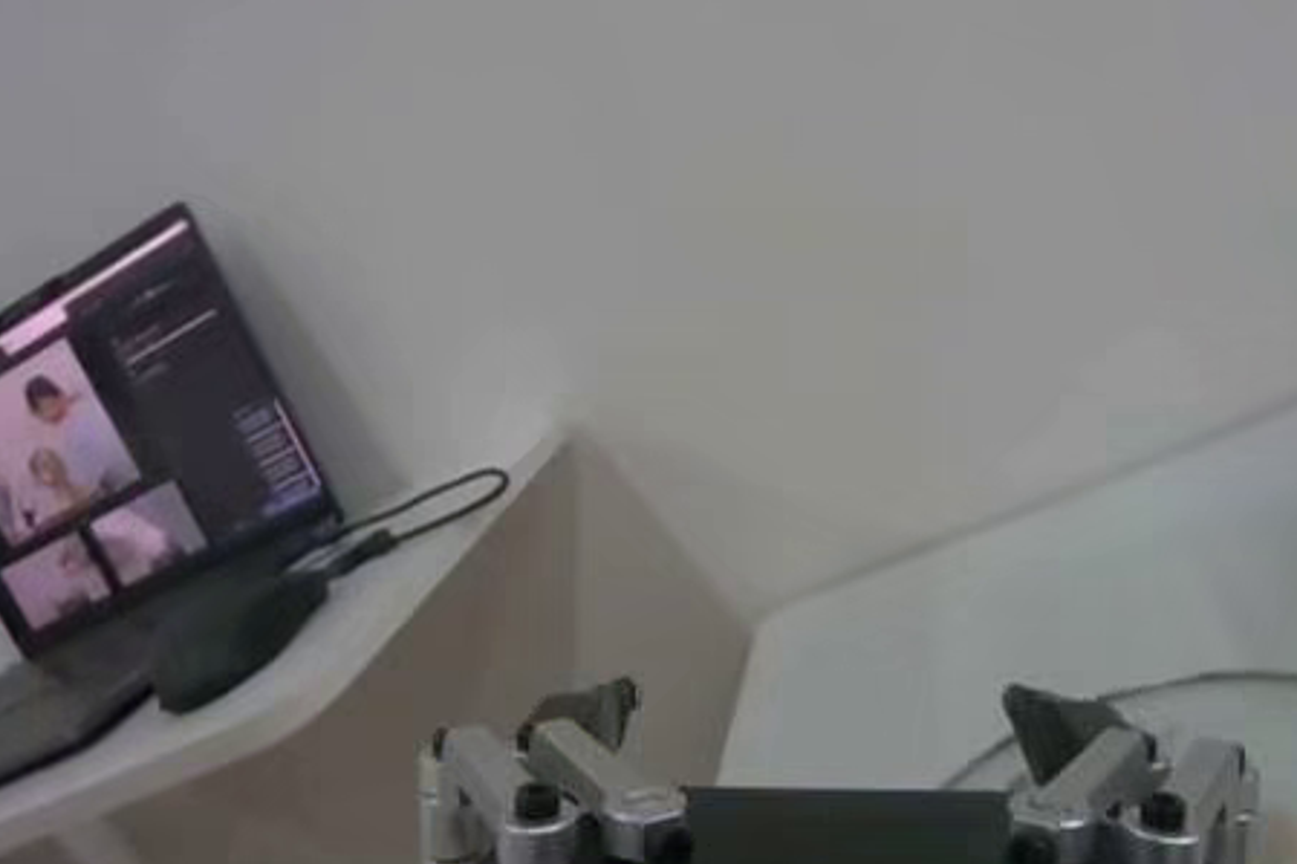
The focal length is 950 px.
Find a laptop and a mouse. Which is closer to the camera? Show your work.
Laptop: pixel (99, 434), depth ≈ 73.6 cm
Mouse: pixel (235, 637), depth ≈ 44.5 cm
Depths: 44.5 < 73.6
Closer: mouse
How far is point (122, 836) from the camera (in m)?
0.953
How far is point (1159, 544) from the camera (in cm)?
56.5
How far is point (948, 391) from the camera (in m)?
0.667
